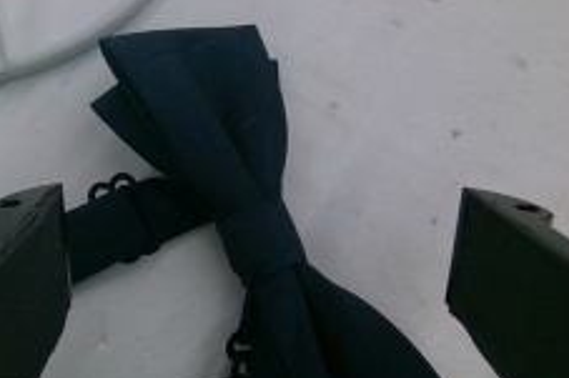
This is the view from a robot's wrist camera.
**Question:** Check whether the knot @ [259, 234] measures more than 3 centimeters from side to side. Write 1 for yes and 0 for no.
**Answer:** 0

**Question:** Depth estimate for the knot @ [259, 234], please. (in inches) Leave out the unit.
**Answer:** 4.9

